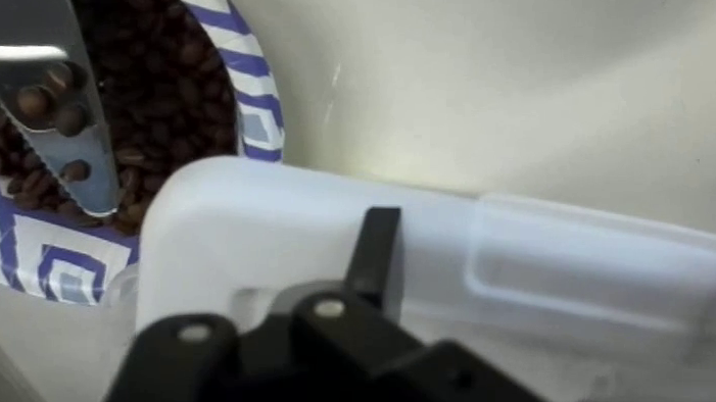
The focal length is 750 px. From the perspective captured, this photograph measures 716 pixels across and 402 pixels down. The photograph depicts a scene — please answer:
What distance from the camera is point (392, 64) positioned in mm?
267

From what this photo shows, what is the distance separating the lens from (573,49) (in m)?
0.253

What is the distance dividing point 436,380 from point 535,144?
19.1cm

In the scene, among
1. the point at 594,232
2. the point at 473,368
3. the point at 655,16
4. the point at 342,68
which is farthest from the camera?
the point at 342,68

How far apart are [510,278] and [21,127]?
167 mm

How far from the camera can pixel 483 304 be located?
0.166m

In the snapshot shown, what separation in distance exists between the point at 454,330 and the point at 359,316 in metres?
0.058

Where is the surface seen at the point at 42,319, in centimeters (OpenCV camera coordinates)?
(-13.3, 5.0, 34.7)

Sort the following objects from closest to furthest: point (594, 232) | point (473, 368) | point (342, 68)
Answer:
point (473, 368) < point (594, 232) < point (342, 68)

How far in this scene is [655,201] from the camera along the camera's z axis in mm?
272

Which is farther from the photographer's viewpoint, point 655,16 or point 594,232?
point 655,16

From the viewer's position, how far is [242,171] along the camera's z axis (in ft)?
0.569

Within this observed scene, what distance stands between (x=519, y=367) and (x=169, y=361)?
8.9 cm

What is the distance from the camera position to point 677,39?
0.244 metres

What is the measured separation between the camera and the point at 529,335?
166 mm

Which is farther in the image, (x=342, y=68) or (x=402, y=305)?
(x=342, y=68)

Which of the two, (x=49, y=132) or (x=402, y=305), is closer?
(x=402, y=305)

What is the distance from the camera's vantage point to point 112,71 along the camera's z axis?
274 millimetres

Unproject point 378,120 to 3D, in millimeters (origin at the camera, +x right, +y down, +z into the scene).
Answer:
(8, -30, 278)

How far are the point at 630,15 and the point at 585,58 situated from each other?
2.1 cm

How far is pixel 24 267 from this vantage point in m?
0.292

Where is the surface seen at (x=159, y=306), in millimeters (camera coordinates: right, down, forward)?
(-43, 23, 177)

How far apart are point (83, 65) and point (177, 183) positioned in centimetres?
9.0
